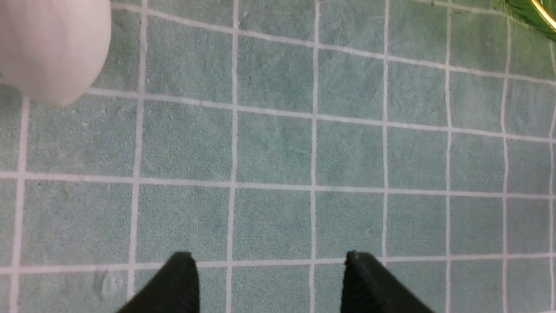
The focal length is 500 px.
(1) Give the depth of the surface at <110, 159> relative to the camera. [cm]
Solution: Roughly 22.8 cm.
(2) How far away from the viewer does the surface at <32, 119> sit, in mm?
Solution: I'd say 215 mm.
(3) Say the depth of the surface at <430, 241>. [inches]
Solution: Maybe 12.1 in.
